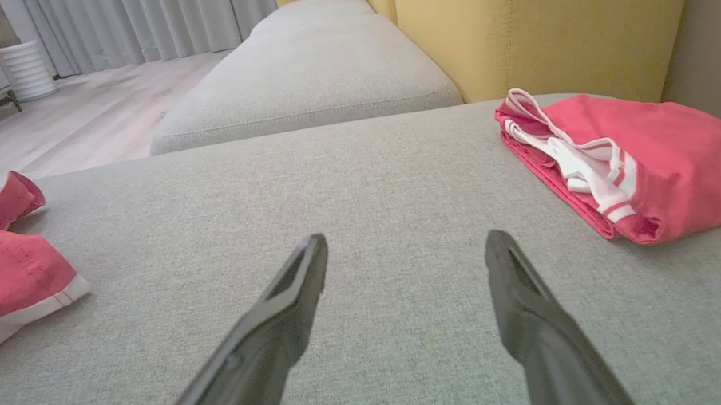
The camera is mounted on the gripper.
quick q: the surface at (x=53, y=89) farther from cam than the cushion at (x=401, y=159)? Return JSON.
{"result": true}
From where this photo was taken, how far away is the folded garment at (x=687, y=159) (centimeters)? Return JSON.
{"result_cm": 23.3}
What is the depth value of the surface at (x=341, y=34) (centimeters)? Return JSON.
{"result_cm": 109.7}
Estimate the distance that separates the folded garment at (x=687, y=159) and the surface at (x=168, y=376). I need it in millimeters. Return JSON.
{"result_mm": 330}
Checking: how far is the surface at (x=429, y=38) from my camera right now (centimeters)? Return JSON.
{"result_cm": 98.2}
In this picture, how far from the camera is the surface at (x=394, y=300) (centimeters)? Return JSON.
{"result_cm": 21.6}
